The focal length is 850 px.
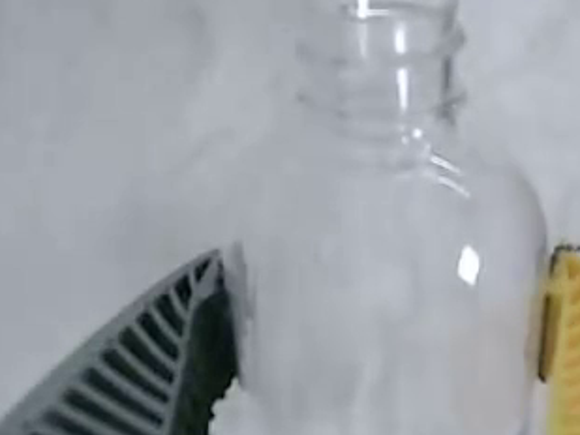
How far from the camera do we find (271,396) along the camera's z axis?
137mm

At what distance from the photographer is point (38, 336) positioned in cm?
17.2

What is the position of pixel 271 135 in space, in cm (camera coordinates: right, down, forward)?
(-0.4, -1.7, 17.4)

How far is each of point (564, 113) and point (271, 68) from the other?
0.213 feet

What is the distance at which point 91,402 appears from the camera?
10.0 cm

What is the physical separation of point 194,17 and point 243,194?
0.037 metres

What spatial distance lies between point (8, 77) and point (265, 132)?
0.051m

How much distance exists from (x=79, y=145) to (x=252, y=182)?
1.38 inches

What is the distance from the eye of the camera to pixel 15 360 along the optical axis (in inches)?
6.78

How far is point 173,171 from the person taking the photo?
0.172 m

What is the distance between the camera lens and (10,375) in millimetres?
173

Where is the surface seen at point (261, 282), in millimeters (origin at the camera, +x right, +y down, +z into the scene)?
(-4, 10, 133)

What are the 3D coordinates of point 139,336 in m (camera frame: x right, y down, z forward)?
(-0.019, 0.015, 0.111)

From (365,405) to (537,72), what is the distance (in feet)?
0.284

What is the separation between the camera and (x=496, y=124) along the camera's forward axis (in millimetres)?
180

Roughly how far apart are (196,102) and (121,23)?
21mm

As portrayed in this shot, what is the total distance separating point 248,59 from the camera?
0.172 metres

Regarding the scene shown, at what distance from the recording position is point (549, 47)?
0.590ft
